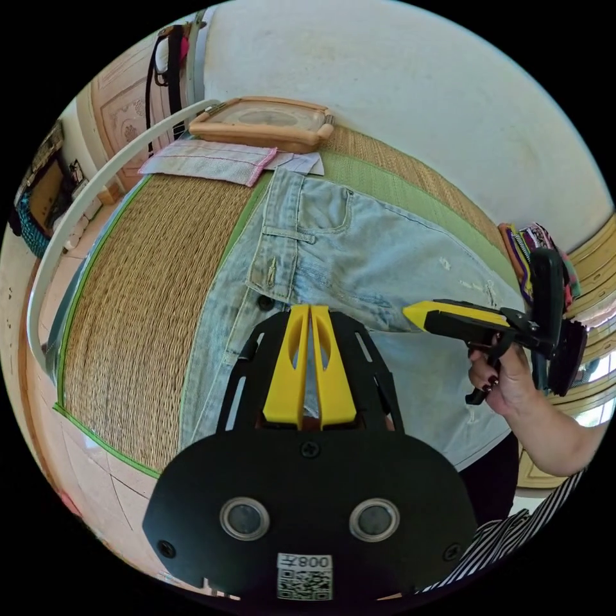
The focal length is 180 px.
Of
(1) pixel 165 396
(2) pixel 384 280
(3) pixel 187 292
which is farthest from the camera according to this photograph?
(2) pixel 384 280

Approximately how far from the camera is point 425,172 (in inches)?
20.13

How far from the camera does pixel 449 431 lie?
0.236m

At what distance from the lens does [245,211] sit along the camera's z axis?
27.2 cm

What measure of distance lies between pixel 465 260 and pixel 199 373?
647mm

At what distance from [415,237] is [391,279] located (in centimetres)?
15.4

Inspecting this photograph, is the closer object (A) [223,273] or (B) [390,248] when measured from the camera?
(A) [223,273]

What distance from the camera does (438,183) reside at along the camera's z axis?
51.2cm

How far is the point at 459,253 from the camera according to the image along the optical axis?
385 mm

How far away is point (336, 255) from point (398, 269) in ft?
0.404

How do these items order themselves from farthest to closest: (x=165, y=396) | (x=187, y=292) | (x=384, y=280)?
1. (x=384, y=280)
2. (x=187, y=292)
3. (x=165, y=396)

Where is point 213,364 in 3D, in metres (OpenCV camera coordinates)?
(-0.117, 0.060, 0.194)

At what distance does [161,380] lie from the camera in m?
0.174

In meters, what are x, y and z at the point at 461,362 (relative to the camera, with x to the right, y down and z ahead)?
(0.291, 0.094, 0.271)

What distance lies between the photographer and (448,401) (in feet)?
0.827

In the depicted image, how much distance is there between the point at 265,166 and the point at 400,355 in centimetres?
44.2

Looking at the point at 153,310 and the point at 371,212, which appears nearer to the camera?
the point at 153,310

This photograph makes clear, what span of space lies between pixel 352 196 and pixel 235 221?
9.27 inches

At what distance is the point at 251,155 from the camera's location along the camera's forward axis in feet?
0.956

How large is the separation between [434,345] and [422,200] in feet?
1.476

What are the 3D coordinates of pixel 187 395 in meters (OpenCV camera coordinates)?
(-0.150, 0.098, 0.175)

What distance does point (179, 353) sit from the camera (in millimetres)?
194

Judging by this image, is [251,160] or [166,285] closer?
[166,285]
